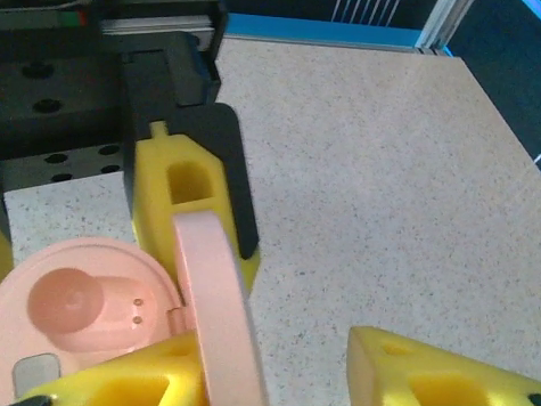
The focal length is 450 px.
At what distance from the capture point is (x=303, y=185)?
527 mm

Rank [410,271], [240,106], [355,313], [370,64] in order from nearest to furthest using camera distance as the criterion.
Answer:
[355,313], [410,271], [240,106], [370,64]

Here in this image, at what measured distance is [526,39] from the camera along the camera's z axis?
657 mm

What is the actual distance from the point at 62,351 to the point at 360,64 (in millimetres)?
689

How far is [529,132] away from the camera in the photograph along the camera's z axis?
65.9 centimetres

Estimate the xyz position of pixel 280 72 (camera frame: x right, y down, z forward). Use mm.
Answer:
(15, -192, 649)

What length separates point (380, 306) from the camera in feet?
1.488

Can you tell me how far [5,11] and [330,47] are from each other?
0.668 m

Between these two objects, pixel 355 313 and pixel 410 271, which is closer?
pixel 355 313

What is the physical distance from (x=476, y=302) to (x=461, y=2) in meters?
0.552

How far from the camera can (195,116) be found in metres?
0.114

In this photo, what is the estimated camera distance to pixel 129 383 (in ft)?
0.237

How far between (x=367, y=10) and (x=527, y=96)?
31.0 cm

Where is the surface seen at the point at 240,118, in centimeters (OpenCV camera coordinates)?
(-3.8, -11.0, 57.3)

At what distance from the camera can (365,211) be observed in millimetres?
523

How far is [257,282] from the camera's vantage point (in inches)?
17.32

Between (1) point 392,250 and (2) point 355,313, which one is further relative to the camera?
(1) point 392,250

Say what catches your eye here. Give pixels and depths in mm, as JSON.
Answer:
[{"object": "lid", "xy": [215, 327], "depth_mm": 72}]
